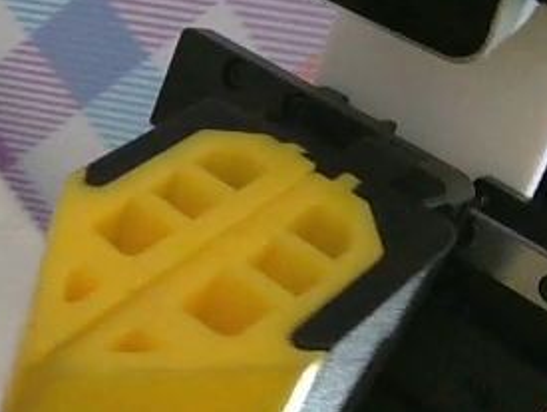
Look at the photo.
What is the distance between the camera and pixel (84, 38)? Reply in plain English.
Around 74.6 cm.

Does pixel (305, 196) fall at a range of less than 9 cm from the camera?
no

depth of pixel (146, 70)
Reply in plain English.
That's 74.6 cm.

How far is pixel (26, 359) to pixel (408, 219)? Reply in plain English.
Roughly 6.5 cm in a straight line.

